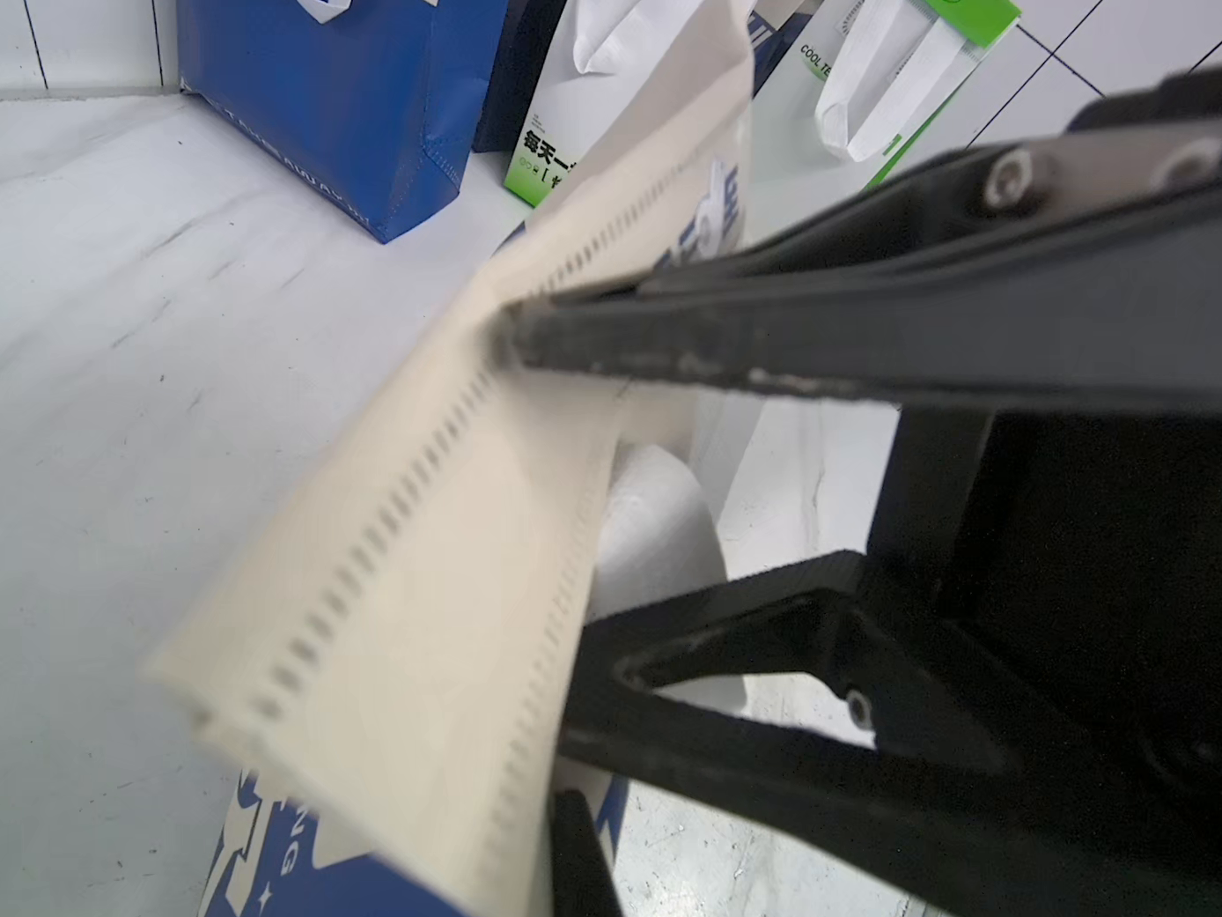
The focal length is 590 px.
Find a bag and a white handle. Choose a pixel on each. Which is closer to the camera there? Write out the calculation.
Bag: at (339, 48), depth: about 36.1 cm
White handle: at (885, 0), depth: about 42.6 cm
Comparison: 36.1 < 42.6
Closer to the camera: bag
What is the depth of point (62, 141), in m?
0.37
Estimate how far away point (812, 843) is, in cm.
7.4
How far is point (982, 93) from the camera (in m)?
0.52
